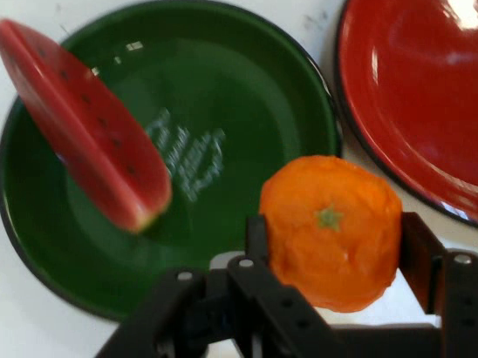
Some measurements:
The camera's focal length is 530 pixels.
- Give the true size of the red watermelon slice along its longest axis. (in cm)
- I'd say 14.6 cm.
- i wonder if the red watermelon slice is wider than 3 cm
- yes
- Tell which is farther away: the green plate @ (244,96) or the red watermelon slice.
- I'd go with the green plate.
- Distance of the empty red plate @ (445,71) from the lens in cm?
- Roughly 35.5 cm.
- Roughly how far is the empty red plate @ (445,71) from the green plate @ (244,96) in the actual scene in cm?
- Around 13.5 cm, point to point.
